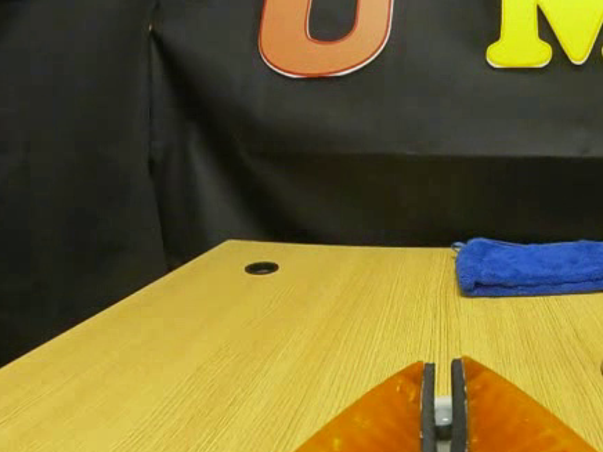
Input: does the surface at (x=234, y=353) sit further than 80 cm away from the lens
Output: No.
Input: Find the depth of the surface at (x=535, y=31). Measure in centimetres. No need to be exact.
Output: 56 cm.
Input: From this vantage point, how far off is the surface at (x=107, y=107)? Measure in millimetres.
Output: 822 mm.
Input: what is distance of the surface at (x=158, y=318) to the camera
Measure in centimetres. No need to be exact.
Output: 51 cm.
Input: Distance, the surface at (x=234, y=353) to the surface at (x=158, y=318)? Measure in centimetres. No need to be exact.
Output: 14 cm.
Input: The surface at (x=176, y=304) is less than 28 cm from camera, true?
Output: No.
